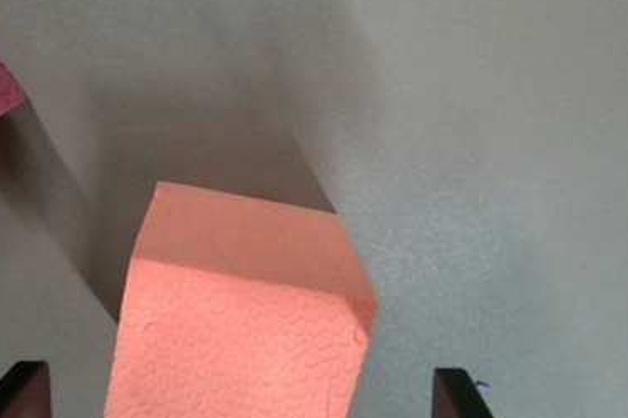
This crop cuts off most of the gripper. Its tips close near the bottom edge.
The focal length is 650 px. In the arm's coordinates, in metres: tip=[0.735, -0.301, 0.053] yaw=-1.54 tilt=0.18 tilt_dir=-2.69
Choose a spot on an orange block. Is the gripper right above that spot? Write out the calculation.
Orange block: at (238, 356)
Going straight down, the gripper lands at: (242, 400)
Offset right in the image: about -0.001 m
Offset up in the image: about 0.016 m
Image right, in the arm's axes = (cos(yaw), sin(yaw)) = (cos(-1.54), sin(-1.54)) = (0.031, -1.000)
Image up, in the arm's axes = (-sin(yaw), cos(yaw)) = (1.000, 0.031)
Move = offset right * image right + offset up * image up = -0.001 * (0.031, -1.000) + 0.016 * (1.000, 0.031) = (0.016, 0.001) m
Target = tip + move = (0.735, -0.301) + (0.016, 0.001) = (0.751, -0.300) m
Distance to move = sqrt(0.016^2 + 0.001^2) = 0.016 m
Lined up (within 0.02 m)? 0.016 < 0.02, so yes
